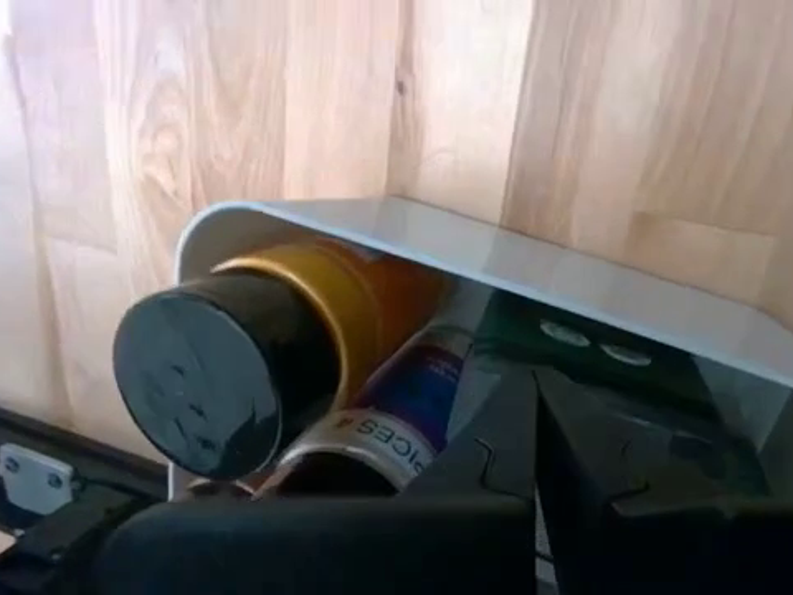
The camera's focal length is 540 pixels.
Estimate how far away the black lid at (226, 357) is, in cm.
11.8
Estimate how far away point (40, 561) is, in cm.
22.8
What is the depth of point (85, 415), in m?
0.30
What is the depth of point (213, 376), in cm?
10.9
